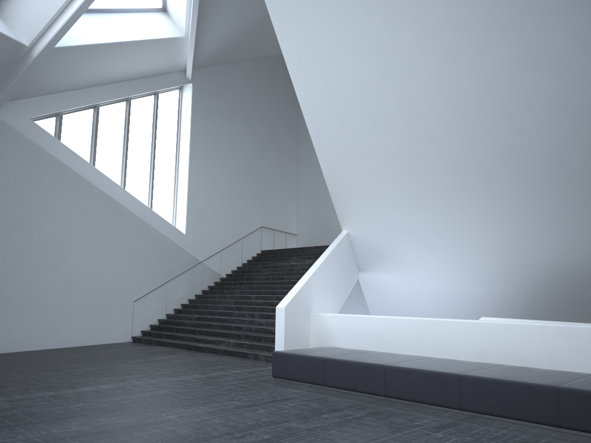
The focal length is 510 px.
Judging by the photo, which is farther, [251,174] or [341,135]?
[251,174]

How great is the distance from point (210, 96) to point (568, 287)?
14574mm

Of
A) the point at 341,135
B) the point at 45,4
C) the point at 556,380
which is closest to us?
the point at 556,380

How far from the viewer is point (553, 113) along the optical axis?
9369mm

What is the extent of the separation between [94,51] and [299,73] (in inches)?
221

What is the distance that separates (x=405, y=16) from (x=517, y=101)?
105 inches

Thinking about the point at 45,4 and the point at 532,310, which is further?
the point at 532,310

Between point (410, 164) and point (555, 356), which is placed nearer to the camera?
point (555, 356)

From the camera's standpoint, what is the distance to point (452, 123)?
36.2 feet

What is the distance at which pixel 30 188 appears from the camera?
13.6m

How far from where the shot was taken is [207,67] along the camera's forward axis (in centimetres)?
2058

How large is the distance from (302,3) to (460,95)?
3971 mm

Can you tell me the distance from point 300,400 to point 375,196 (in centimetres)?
831

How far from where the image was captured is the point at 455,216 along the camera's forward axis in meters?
13.2

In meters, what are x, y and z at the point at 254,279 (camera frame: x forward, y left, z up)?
(19.07, 1.52, -2.16)

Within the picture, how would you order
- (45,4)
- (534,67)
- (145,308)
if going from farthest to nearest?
(145,308), (45,4), (534,67)

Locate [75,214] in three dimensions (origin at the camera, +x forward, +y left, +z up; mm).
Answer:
(14731, 6321, 208)

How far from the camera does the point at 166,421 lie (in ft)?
20.1

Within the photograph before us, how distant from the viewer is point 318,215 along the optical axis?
25.5m

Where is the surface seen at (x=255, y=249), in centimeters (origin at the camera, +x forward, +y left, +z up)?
(2296, 177, -126)

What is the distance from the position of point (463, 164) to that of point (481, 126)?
4.23 feet

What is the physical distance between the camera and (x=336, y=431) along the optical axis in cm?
580

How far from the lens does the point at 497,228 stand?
12554 mm
